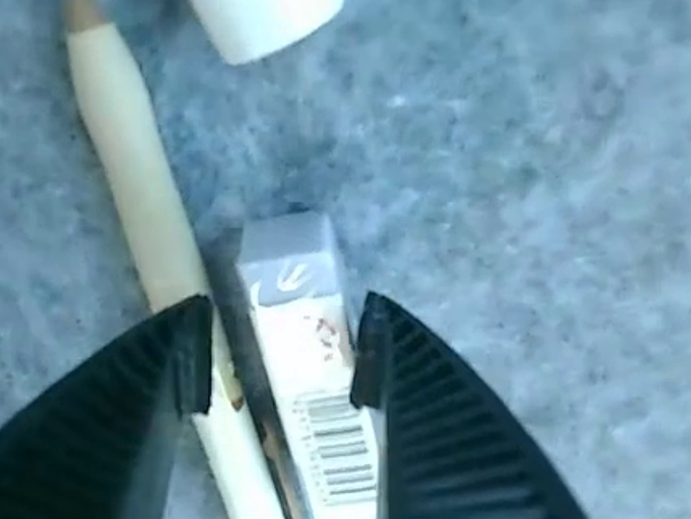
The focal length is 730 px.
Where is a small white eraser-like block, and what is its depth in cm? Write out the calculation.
Pixel: (289, 272)
Endpoints: (271, 381), (354, 364)
Size in the image = √((354 - 271)² + (381 - 364)²) = 85 px
Physical size ≈ 1.4 cm
Distance from the camera = focal length · physical size / size in the image = 730 · 1.4 / 85 = 12.0 cm
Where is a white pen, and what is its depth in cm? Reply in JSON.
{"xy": [113, 102], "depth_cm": 11.5}
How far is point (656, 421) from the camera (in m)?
0.14
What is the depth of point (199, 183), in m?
0.13
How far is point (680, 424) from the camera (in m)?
0.14
